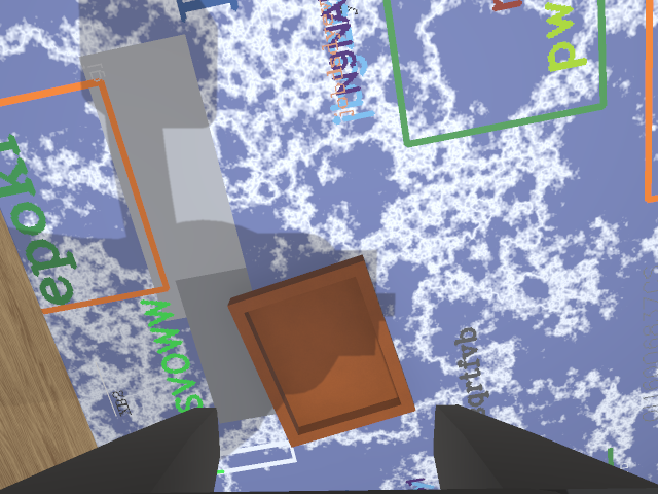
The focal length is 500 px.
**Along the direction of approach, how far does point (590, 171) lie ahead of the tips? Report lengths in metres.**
about 0.175 m

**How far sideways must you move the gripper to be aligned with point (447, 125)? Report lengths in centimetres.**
right 6.9 cm

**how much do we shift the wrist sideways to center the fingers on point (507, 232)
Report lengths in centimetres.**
right 10.9 cm

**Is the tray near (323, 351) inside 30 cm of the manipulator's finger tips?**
yes

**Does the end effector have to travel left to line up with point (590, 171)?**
no

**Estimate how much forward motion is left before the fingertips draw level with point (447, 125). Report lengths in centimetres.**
about 17.4 cm

